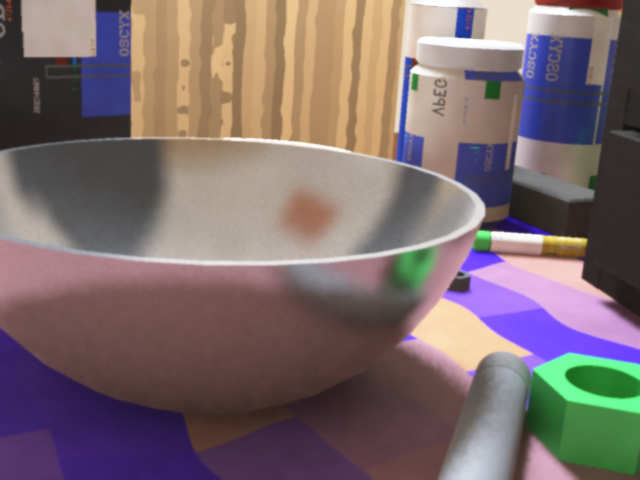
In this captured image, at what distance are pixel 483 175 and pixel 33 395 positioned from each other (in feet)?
1.022

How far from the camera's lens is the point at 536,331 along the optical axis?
1.207ft

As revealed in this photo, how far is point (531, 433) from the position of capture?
0.917ft

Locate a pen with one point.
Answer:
(530, 244)

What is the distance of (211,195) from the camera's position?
38.3 cm

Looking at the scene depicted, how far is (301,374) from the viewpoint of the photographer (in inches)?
9.69

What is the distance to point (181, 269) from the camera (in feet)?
0.694

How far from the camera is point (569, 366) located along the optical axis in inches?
11.12

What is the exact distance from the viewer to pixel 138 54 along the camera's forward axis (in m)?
0.861

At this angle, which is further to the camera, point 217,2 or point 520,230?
point 217,2

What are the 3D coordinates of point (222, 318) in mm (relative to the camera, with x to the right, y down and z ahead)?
(-25, 20, 220)

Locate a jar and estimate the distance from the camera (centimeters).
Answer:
[467, 116], 50.2 centimeters

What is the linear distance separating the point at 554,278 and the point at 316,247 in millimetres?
142

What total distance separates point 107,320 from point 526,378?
0.141 meters

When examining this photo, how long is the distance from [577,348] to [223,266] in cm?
19.4

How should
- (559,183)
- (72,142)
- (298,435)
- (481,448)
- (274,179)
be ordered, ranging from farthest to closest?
(559,183) → (274,179) → (72,142) → (298,435) → (481,448)

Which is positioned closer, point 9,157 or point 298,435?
point 298,435

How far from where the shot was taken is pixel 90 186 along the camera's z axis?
36.1 centimetres

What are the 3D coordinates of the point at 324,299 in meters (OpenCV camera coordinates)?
(0.001, 0.016, 0.225)
